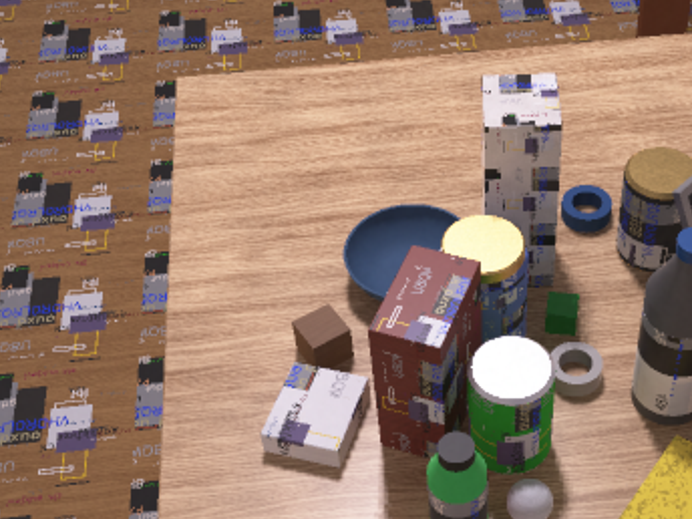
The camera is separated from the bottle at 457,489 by 95.8 cm.
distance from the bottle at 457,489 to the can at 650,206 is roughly 36.0 cm
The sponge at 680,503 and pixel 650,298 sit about 17.6 cm from each other.
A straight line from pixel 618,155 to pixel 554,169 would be 26.7 cm long.
